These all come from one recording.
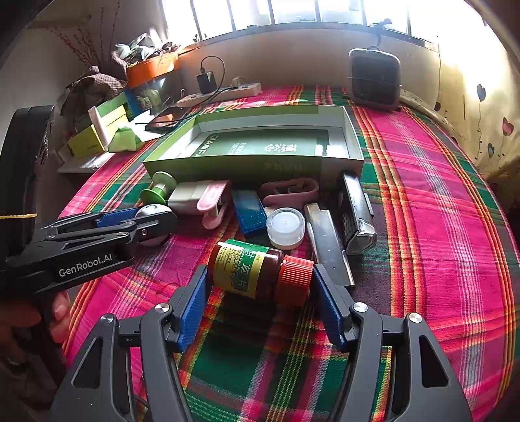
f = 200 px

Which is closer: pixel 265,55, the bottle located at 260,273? bottle located at 260,273
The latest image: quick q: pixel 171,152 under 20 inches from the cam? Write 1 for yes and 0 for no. 1
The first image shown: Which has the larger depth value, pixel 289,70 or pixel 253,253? pixel 289,70
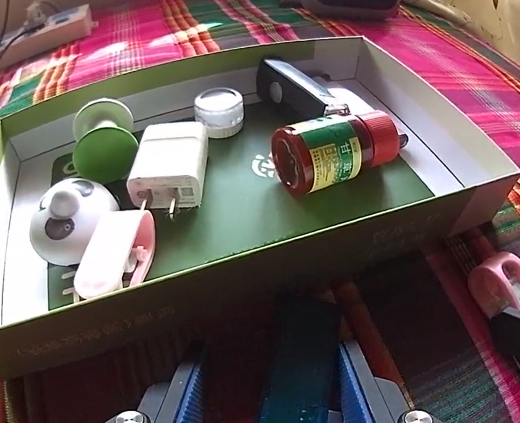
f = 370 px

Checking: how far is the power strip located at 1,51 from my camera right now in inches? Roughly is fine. 12
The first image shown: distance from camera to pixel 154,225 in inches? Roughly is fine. 6
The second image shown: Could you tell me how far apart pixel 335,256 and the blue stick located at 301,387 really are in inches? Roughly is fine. 2
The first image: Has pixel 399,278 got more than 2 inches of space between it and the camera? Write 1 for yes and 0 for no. 1
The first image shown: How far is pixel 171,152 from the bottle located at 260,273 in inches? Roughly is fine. 9
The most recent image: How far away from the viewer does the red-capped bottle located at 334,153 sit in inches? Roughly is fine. 6
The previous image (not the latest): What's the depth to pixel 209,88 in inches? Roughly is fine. 19
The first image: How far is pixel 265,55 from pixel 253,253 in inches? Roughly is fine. 25
